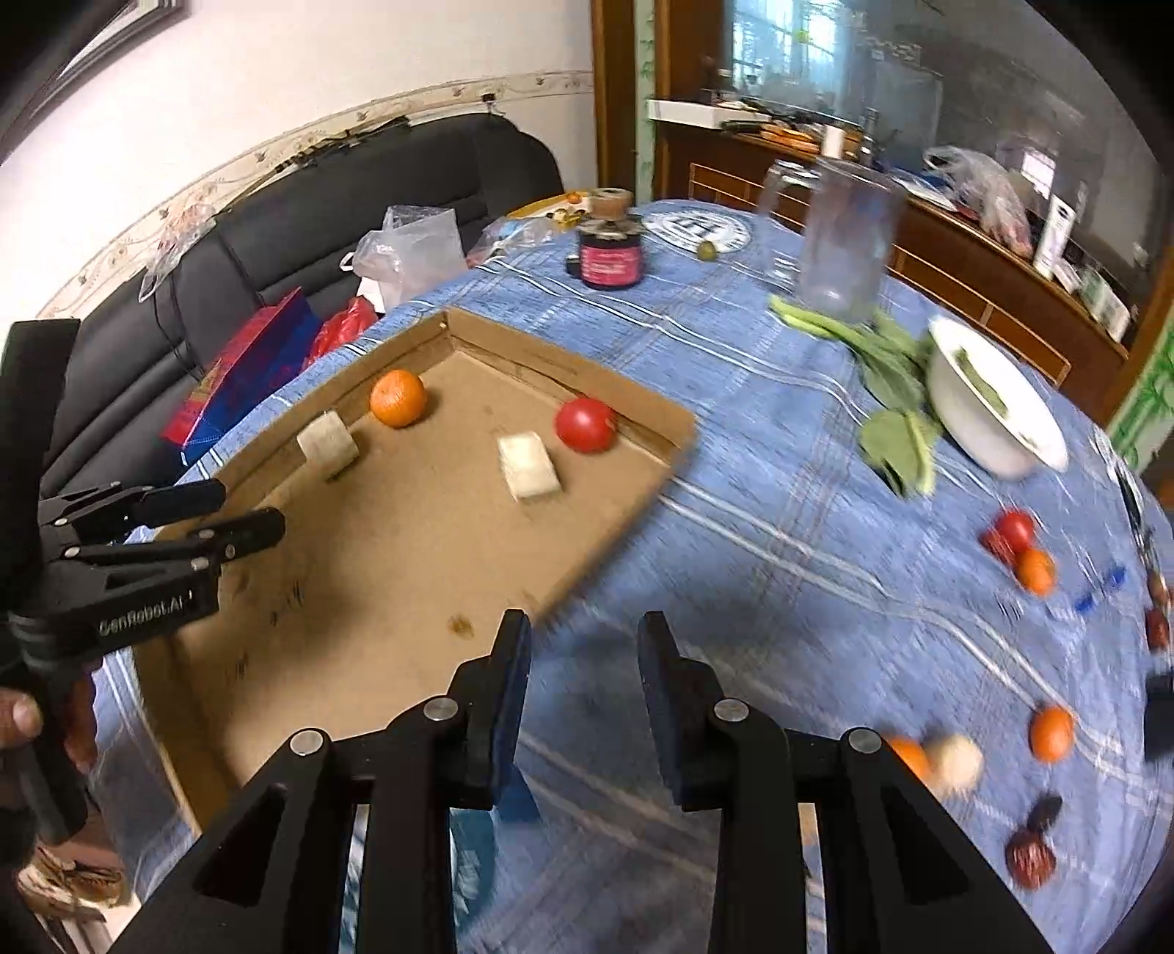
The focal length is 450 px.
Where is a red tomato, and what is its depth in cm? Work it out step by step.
Pixel: (585, 422)
Opposite edges: (555, 425), (616, 425)
Apparent span = 616 - 555 = 61 px
Actual span ≈ 3.3 cm
Distance = focal length × actual span / apparent span = 450 × 3.3 / 61 = 24.3 cm
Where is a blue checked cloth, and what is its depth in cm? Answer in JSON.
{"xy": [837, 604], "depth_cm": 19.0}
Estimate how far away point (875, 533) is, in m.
0.210
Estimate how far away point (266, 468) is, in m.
0.239
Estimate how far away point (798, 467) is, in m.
0.237
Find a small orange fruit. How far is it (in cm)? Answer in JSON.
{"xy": [397, 395], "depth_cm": 24.9}
